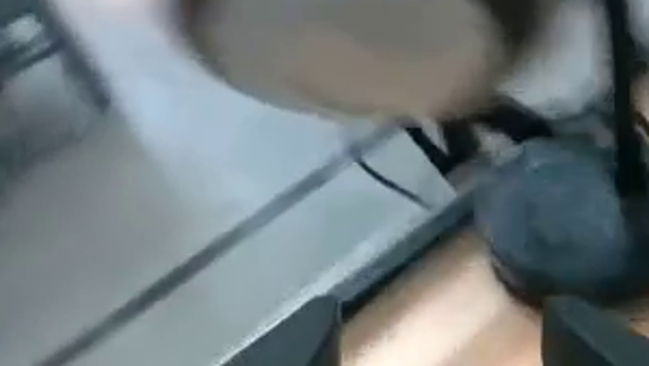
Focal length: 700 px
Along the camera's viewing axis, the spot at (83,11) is 3.96 m out.
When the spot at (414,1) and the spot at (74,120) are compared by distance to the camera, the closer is the spot at (414,1).
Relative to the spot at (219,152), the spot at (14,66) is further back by 0.58 m.
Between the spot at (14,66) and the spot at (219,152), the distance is 1.15 m.
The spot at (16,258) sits 2.40 m from the camera.
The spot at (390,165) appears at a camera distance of 2.08 m.
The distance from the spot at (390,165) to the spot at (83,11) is 2.55 m.
